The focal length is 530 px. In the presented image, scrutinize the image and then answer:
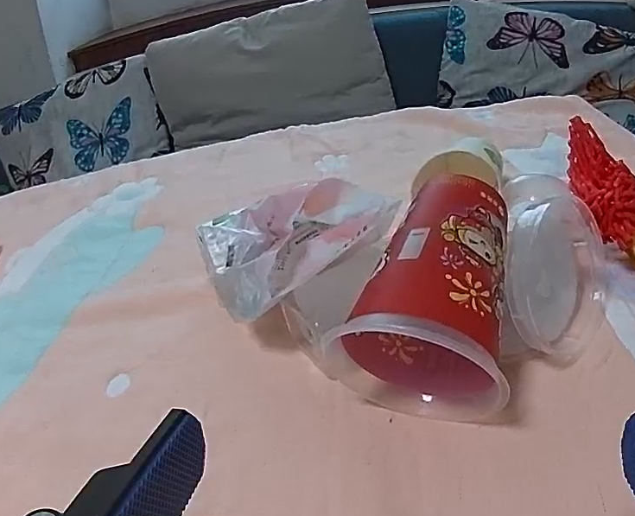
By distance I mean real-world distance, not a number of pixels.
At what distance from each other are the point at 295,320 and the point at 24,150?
4.579 feet

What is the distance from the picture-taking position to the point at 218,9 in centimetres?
166.2

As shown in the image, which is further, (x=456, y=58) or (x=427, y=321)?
(x=456, y=58)

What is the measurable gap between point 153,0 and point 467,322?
2156 mm

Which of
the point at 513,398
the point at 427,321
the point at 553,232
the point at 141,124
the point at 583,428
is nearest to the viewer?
the point at 427,321

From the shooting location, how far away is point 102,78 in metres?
1.328

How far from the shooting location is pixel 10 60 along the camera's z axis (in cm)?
150.2

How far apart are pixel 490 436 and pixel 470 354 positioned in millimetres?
73

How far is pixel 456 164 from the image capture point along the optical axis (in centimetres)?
39.2

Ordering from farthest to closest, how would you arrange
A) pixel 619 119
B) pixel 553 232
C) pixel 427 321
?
pixel 619 119, pixel 553 232, pixel 427 321

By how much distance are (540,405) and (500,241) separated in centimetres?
9.2

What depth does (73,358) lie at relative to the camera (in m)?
0.382

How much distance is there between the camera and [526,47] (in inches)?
46.81

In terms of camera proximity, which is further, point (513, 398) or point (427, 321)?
point (513, 398)

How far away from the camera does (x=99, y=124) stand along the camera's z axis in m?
1.336

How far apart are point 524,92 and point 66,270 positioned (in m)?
1.116

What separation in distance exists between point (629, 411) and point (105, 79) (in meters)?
1.444

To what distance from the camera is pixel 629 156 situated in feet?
1.586

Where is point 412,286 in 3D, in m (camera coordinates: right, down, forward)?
(0.042, 0.013, 0.233)

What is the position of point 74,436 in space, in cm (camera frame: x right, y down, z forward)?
(-16.4, 11.4, 31.1)

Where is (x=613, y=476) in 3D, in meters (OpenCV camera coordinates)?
(0.138, 0.106, 0.211)

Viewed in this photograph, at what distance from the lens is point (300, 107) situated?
1275 mm

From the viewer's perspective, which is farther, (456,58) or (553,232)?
(456,58)
